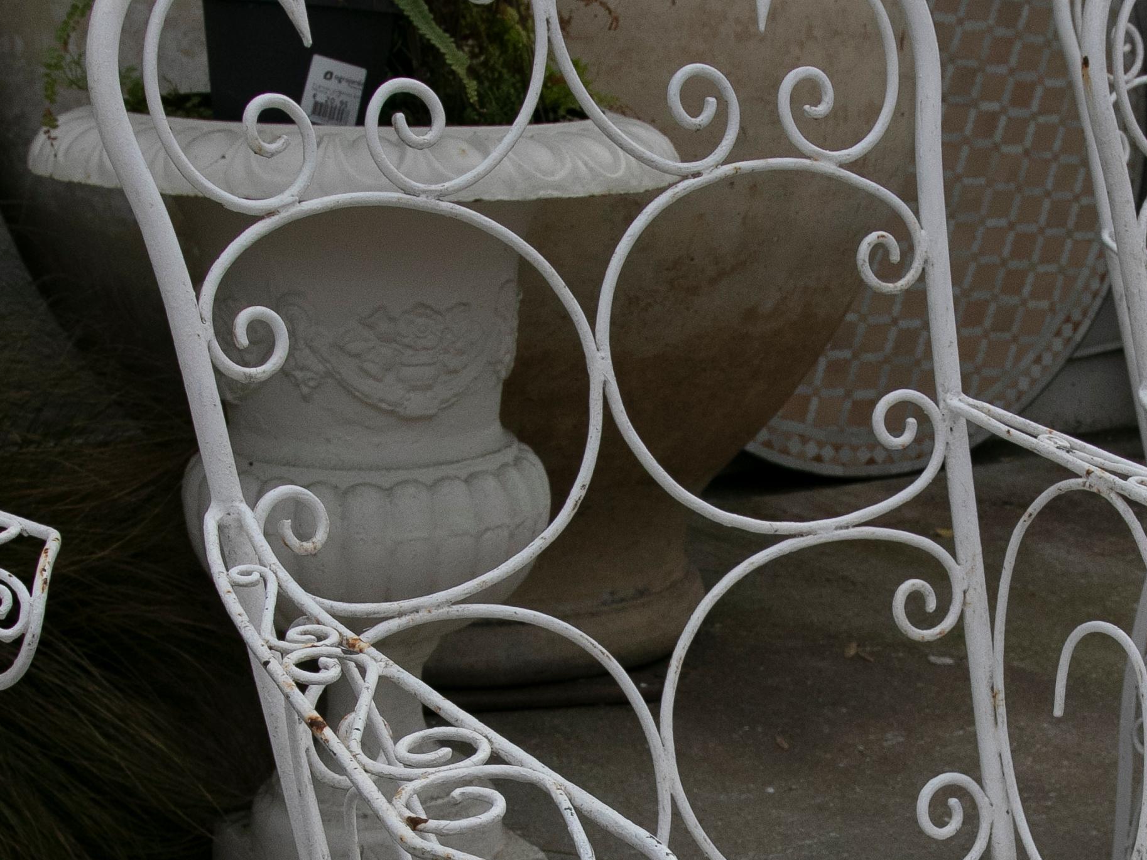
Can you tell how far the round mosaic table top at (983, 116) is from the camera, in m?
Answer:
Approximately 4.031 m.
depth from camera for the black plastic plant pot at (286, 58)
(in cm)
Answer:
It's 255.2 cm away.
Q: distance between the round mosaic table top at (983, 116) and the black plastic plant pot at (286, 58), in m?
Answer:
It comes to 1.614 m.
